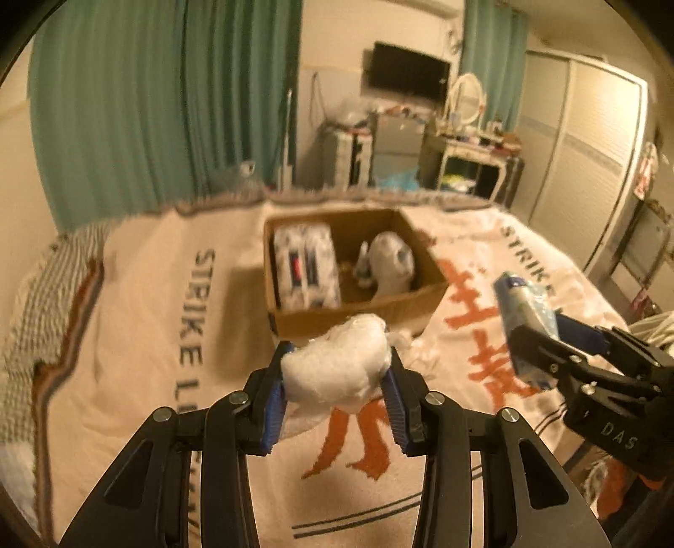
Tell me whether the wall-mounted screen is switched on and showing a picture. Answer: No, it's dark.
How long would a straight line from the spot at pixel (191, 116) to the pack at pixel (522, 312) be, in cm? Answer: 224.5
Find the distance between the spot at pixel (405, 247) and the spot at pixel (348, 151). Measure in cm. Answer: 153.0
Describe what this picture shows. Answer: A black gripper holds a soft white wrapped item above a patterned blanket, in front of an open cardboard box with items inside, while another gripper on the right holds a plastic-wrapped item.
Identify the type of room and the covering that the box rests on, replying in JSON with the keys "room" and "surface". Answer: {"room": "bedroom", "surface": "cream blanket with dark lettering and orange characters"}
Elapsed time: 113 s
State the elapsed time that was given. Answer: 113 s
